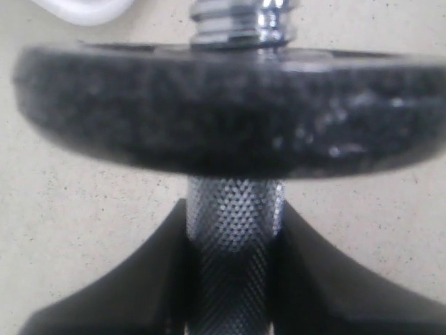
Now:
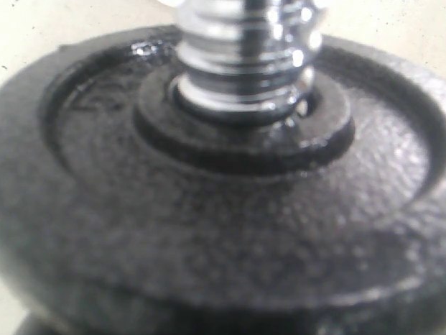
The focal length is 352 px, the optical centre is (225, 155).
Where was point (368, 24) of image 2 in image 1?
out of view
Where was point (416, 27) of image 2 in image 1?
out of view
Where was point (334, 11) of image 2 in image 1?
out of view
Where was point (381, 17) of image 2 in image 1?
out of view
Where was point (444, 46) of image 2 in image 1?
out of view
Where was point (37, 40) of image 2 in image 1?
out of view
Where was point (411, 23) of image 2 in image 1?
out of view
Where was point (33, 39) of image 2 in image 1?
out of view
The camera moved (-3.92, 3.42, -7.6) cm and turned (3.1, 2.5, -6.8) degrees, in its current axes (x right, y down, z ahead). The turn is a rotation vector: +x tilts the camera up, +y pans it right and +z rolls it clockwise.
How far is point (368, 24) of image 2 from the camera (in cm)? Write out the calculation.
Match in image 1: out of view, so can't triangulate
Depth by eye ≈ 26.0 cm
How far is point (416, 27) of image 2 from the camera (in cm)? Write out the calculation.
Match in image 1: out of view, so can't triangulate
Depth by eye ≈ 25.5 cm
